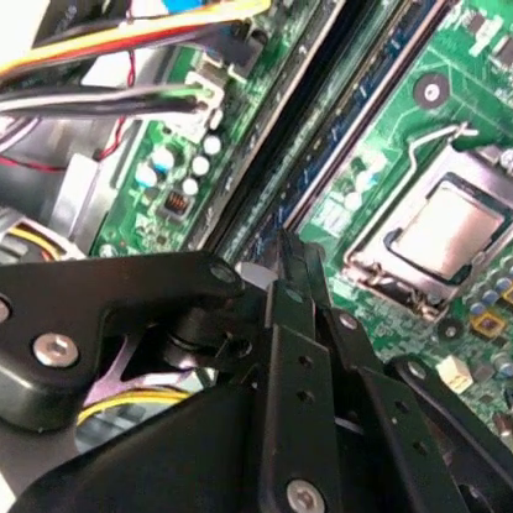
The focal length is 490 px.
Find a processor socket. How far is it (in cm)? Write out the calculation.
Location: (436, 234)
Endpoints: (379, 294), (499, 164)
Apparent size = √((499 - 379)² + (294 - 164)²) = 177 px
Real size ≈ 6.8 cm
Depth = focal length · real size / apparent size = 490 · 6.8 / 177 = 18.8 cm
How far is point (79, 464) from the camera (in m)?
0.06
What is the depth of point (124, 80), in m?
0.18
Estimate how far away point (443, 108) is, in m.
0.17
